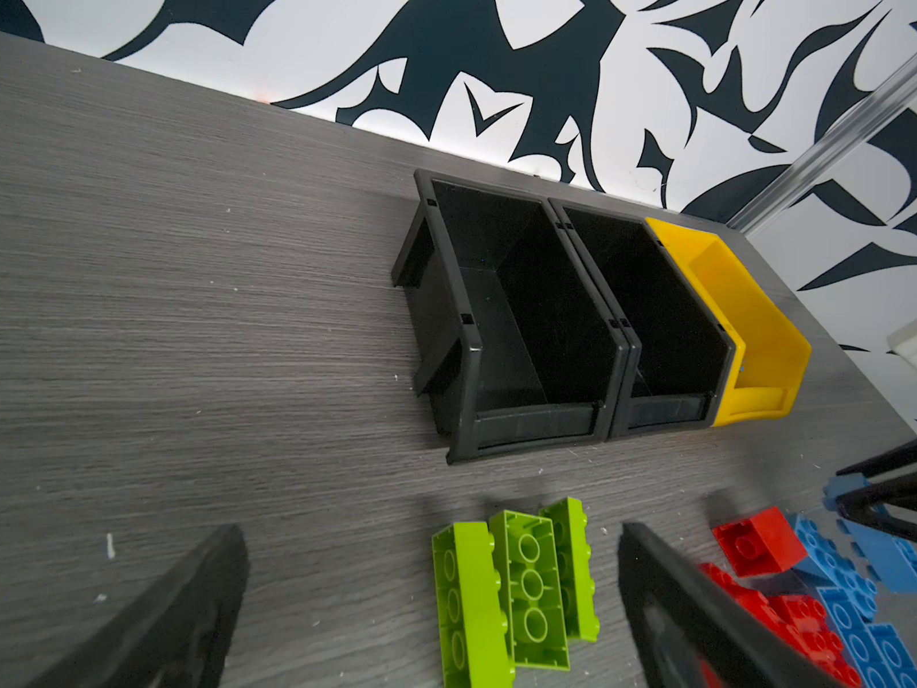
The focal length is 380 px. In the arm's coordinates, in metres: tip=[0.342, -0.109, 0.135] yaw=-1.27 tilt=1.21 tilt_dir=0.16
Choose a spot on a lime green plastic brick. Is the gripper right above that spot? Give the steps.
Lime green plastic brick: pixel (473, 622)
Spot straight below the gripper: (333, 615)
Gap right in the image ≈ 0.057 m
Gap up in the image ≈ -0.004 m
Image right, in the arm's axes = (cos(yaw), sin(yaw)) = (cos(-1.27), sin(-1.27)) = (0.296, -0.955)
Image up, in the arm's axes = (-sin(yaw), cos(yaw)) = (0.955, 0.296)
Move = gap right · image right + gap up · image up = 0.057 · (0.296, -0.955) + (-0.004) · (0.955, 0.296) = (0.013, -0.056) m
Goal = tip + move = (0.342, -0.109) + (0.013, -0.056) = (0.355, -0.165) m
Length of the move = √(0.013² + (-0.056)²) = 0.057 m
Lined up (within 0.02 m)? 0.057 ≥ 0.02, so no
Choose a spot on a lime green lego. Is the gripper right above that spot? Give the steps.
Lime green lego: pixel (564, 512)
Spot straight below the gripper: (333, 615)
Gap right in the image ≈ 0.122 m
Gap up in the image ≈ 0.048 m
Image right, in the arm's axes = (cos(yaw), sin(yaw)) = (cos(-1.27), sin(-1.27)) = (0.296, -0.955)
Image up, in the arm's axes = (-sin(yaw), cos(yaw)) = (0.955, 0.296)
Move = gap right · image right + gap up · image up = 0.122 · (0.296, -0.955) + 0.048 · (0.955, 0.296) = (0.082, -0.102) m
Goal = tip + move = (0.342, -0.109) + (0.082, -0.102) = (0.424, -0.211) m
Length of the move = √(0.082² + (-0.102)²) = 0.131 m
Lined up (within 0.02 m)? 0.131 ≥ 0.02, so no
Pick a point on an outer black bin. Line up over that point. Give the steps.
Outer black bin: pixel (522, 345)
Spot straight below the gripper: (333, 615)
Gap right in the image ≈ 0.131 m
Gap up in the image ≈ 0.181 m
Image right, in the arm's axes = (cos(yaw), sin(yaw)) = (cos(-1.27), sin(-1.27)) = (0.296, -0.955)
Image up, in the arm's axes = (-sin(yaw), cos(yaw)) = (0.955, 0.296)
Move = gap right · image right + gap up · image up = 0.131 · (0.296, -0.955) + 0.181 · (0.955, 0.296) = (0.212, -0.072) m
Goal = tip + move = (0.342, -0.109) + (0.212, -0.072) = (0.554, -0.181) m
Length of the move = √(0.212² + (-0.072)²) = 0.224 m
Already lined up (within 0.02 m)? 0.224 ≥ 0.02, so no
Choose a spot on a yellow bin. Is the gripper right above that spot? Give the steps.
Yellow bin: pixel (771, 345)
Spot straight below the gripper: (333, 615)
Gap right in the image ≈ 0.374 m
Gap up in the image ≈ 0.207 m
Image right, in the arm's axes = (cos(yaw), sin(yaw)) = (cos(-1.27), sin(-1.27)) = (0.296, -0.955)
Image up, in the arm's axes = (-sin(yaw), cos(yaw)) = (0.955, 0.296)
Move = gap right · image right + gap up · image up = 0.374 · (0.296, -0.955) + 0.207 · (0.955, 0.296) = (0.308, -0.296) m
Goal = tip + move = (0.342, -0.109) + (0.308, -0.296) = (0.650, -0.405) m
Length of the move = √(0.308² + (-0.296)²) = 0.427 m
Lined up (within 0.02 m)? 0.427 ≥ 0.02, so no
